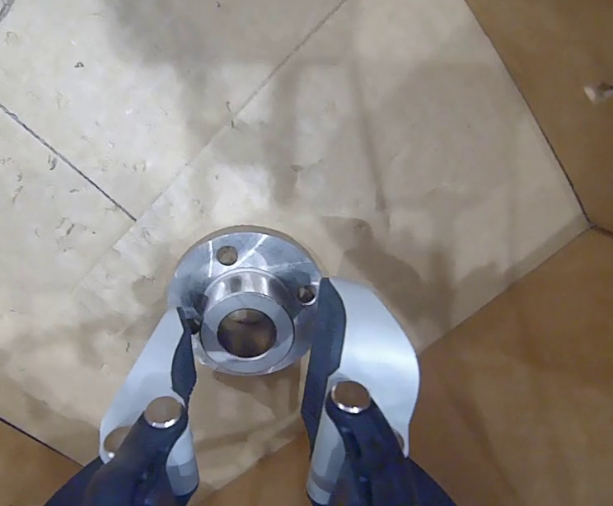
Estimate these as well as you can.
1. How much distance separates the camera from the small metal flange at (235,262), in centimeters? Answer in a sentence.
Seen from the camera, the small metal flange at (235,262) lies at a depth of 14cm.
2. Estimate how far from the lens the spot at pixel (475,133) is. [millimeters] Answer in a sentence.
Along the camera's viewing axis, the spot at pixel (475,133) is 142mm out.
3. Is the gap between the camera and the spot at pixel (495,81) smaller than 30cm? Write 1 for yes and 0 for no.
1
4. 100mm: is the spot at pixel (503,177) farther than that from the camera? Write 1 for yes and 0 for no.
1
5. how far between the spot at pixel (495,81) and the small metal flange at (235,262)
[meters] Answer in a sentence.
The segment joining the spot at pixel (495,81) and the small metal flange at (235,262) has a length of 0.10m.
